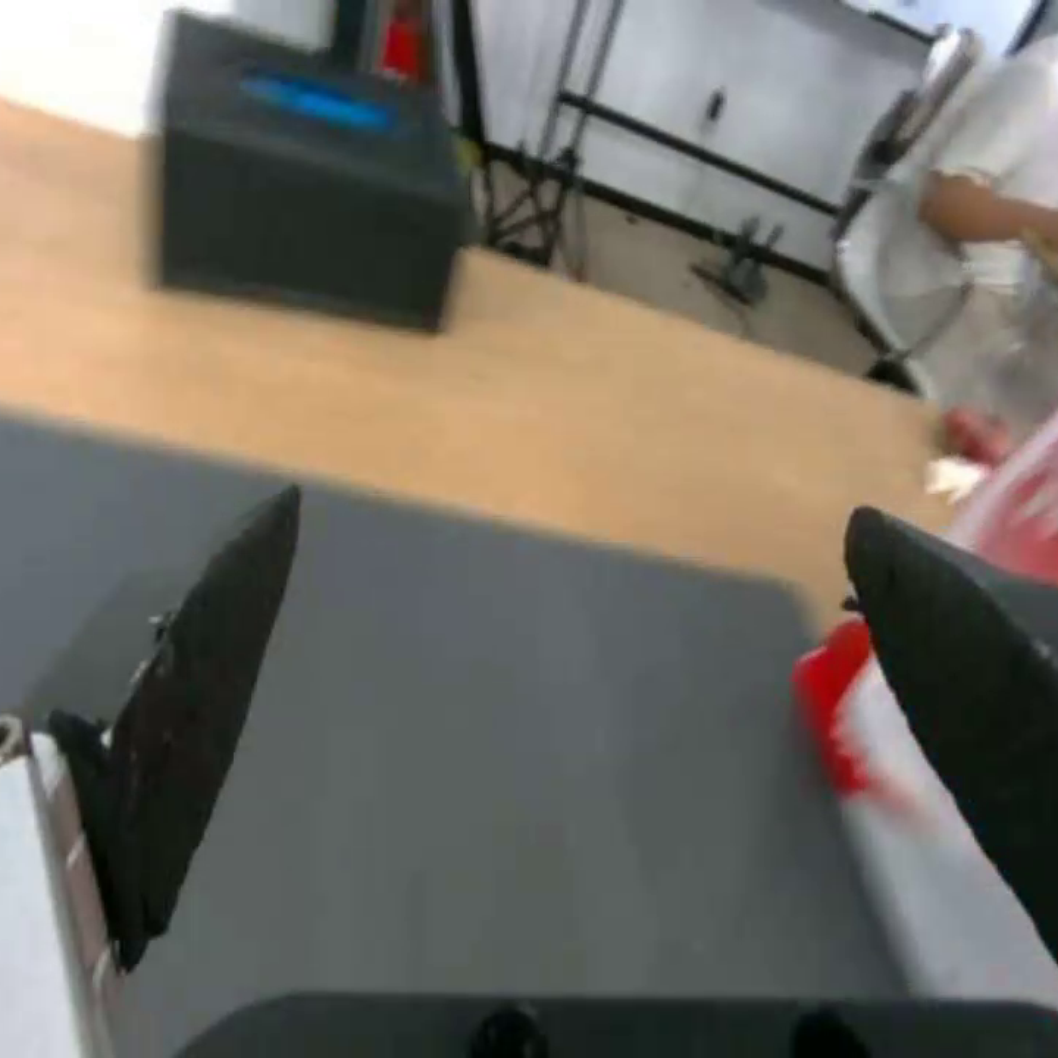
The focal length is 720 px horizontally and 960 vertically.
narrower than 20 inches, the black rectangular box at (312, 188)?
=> Yep
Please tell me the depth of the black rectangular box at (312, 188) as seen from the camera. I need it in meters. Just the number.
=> 0.45
